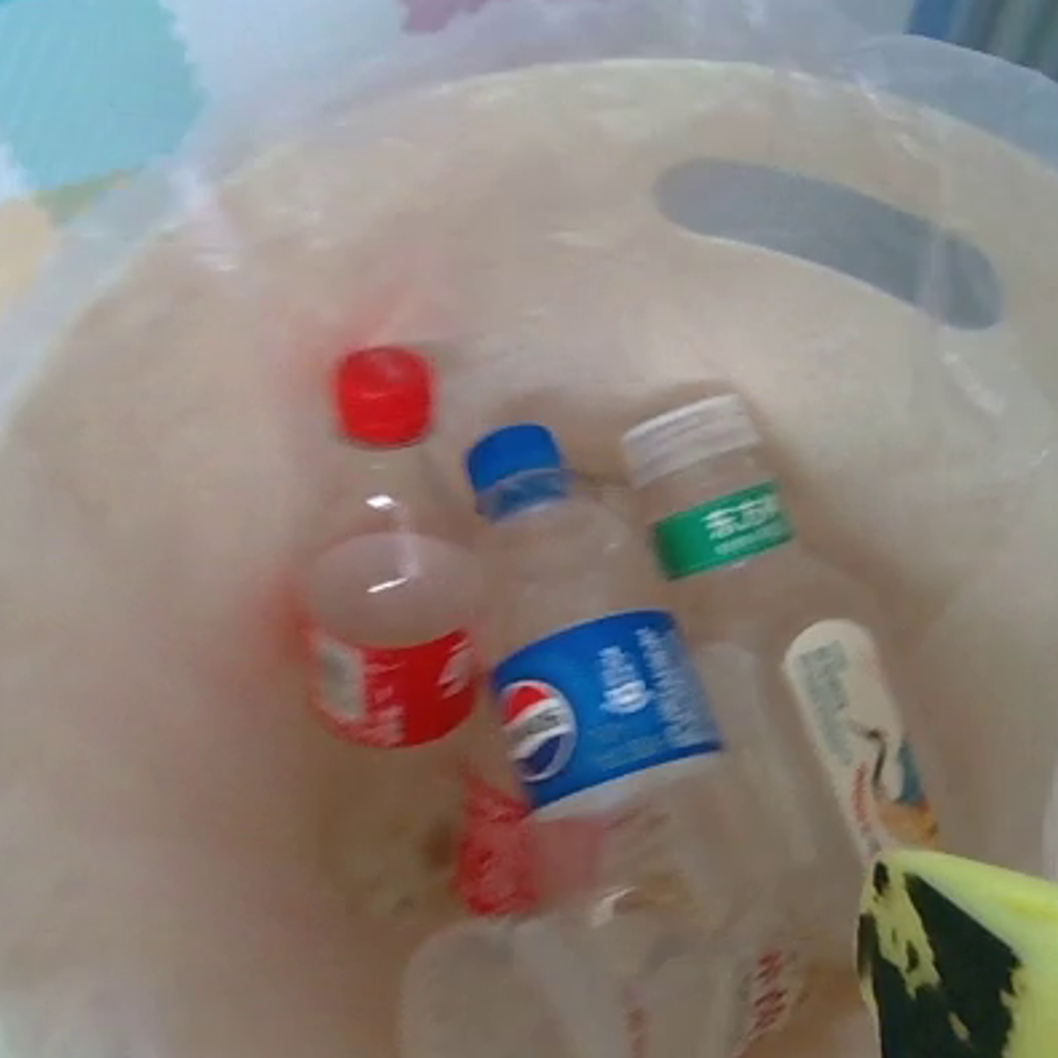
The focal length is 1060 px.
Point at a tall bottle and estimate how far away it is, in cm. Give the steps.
Pixel: (783, 630)
Edges: (713, 700), (878, 636)
Span in the image = sqrt((878 - 713)**2 + (700 - 636)**2) = 177 px
Real span ~ 5.2 cm
Distance = focal length * real span / span in the image = 1060 * 5.2 / 177 = 31.1 cm
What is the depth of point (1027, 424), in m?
0.241
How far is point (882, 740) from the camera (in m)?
0.294
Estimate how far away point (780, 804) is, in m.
0.299
